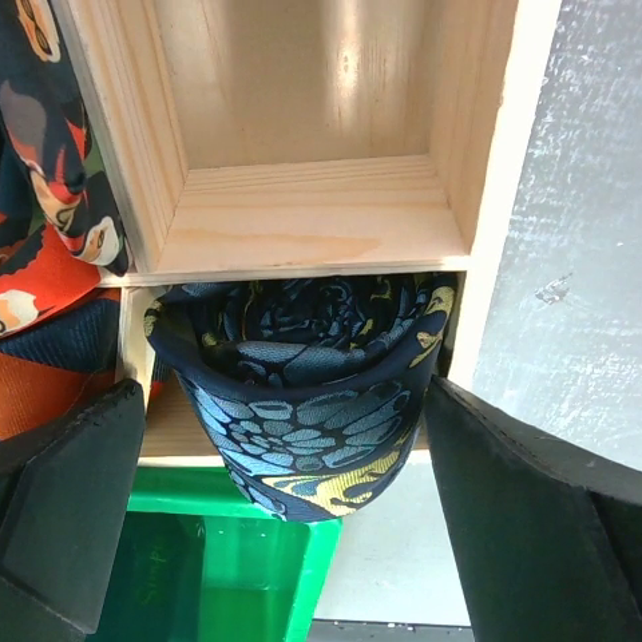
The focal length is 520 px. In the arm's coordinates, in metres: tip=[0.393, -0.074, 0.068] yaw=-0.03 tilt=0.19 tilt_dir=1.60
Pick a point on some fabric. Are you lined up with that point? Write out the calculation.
Fabric: at (305, 373)
Spot straight below the gripper: (281, 389)
Error right in the image ≈ 0.006 m
Error up in the image ≈ 0.025 m
Image right, in the arm's axes = (cos(yaw), sin(yaw)) = (cos(-0.03), sin(-0.03)) = (1.000, -0.030)
Image up, in the arm's axes = (-sin(yaw), cos(yaw)) = (0.030, 1.000)
Move = error right * image right + error up * image up = 0.006 * (1.000, -0.030) + 0.025 * (0.030, 1.000) = (0.007, 0.025) m
Goal = tip + move = (0.393, -0.074) + (0.007, 0.025) = (0.400, -0.049) m
Distance to move = sqrt(0.007^2 + 0.025^2) = 0.026 m
Lined up (within 0.02 m)? 0.026 >= 0.02, so no
